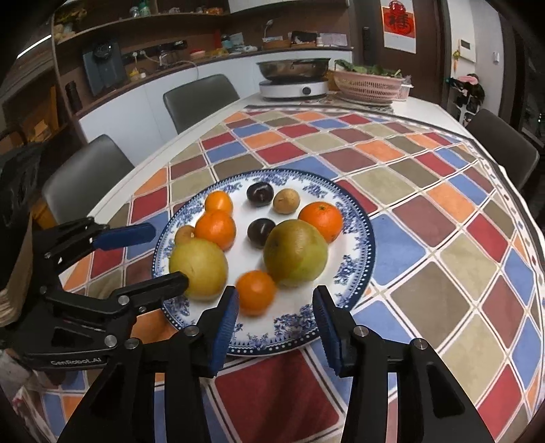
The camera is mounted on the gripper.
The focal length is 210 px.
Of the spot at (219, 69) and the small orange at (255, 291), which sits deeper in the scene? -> spot at (219, 69)
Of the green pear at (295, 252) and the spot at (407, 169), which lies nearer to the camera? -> green pear at (295, 252)
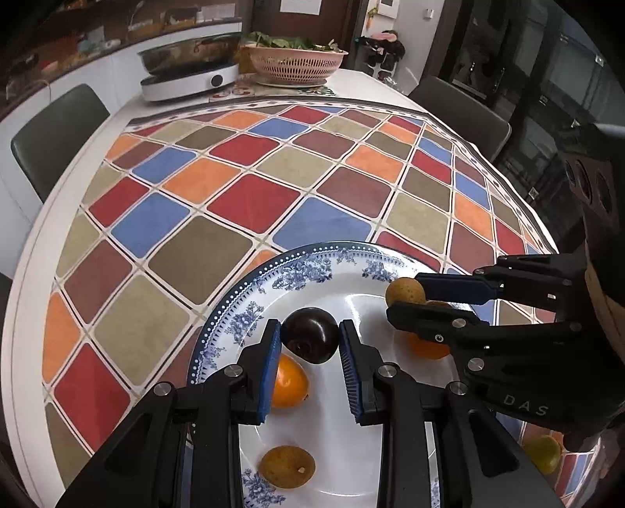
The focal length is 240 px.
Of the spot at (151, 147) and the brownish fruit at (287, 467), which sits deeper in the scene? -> spot at (151, 147)
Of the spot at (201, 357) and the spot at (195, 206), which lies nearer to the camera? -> spot at (201, 357)
